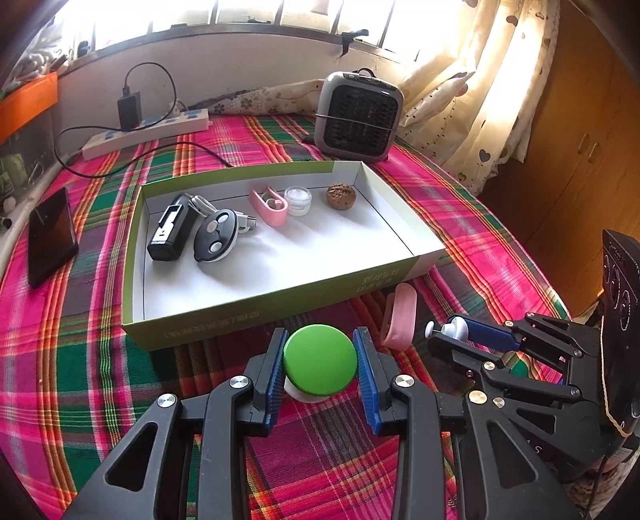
Q: Which would the camera see as farther away: the grey fan heater or the pink case near [399, 322]?
A: the grey fan heater
Q: Which would the camera see as farther away: the green lid or the walnut?
A: the walnut
Q: Could a parallel gripper set to 10 millimetres close around the walnut?
A: nope
